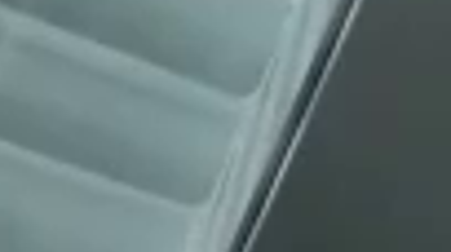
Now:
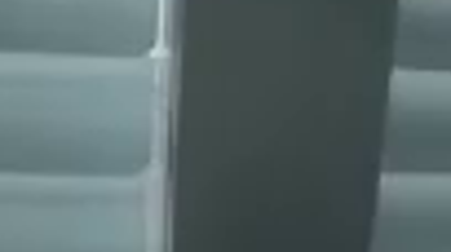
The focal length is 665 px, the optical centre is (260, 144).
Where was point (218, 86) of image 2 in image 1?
[382, 33]
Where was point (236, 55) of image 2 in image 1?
[410, 9]
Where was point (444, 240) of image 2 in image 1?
out of view
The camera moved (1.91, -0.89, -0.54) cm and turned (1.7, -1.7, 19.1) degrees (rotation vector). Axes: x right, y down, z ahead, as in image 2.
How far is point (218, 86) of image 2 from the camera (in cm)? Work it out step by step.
Match in image 1: (382, 33)
Lens distortion: small
Corrected for the turn = (382, 33) rotated by (-1.7, 1.7, -19.1) degrees = (362, 15)
Disparity in x = 362 - 218 = 144 px
Pixels from centre = 362 - 260 = 102 px
Depth = (focal length * move right - pixels from centre * move ahead) / disparity = (665 * 1.91 - 102 * (-0.54)) / 144 = (1270.15 - (-55.08)) / 144 = 1325.23 / 144 = 9.2 cm
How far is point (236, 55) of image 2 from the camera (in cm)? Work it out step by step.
Match in image 1: (410, 9)
Lens distortion: small
Corrected for the turn = (410, 9) rotated by (-1.7, 1.7, -19.1) degrees = (380, -16)
Disparity in x = 380 - 236 = 144 px
Pixels from centre = 380 - 260 = 120 px
Depth = (focal length * move right - pixels from centre * move ahead) / disparity = (665 * 1.91 - 120 * (-0.54)) / 144 = (1270.15 - (-64.8)) / 144 = 1334.95 / 144 = 9.3 cm
